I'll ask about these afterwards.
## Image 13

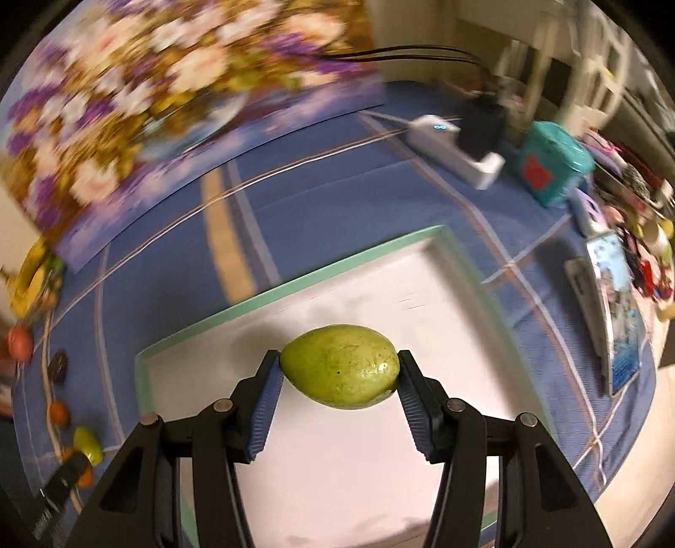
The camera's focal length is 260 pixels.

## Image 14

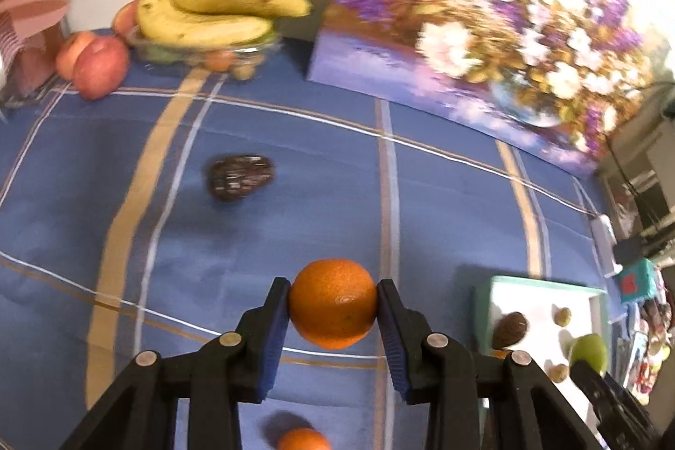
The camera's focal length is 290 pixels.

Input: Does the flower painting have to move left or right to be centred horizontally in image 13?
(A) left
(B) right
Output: B
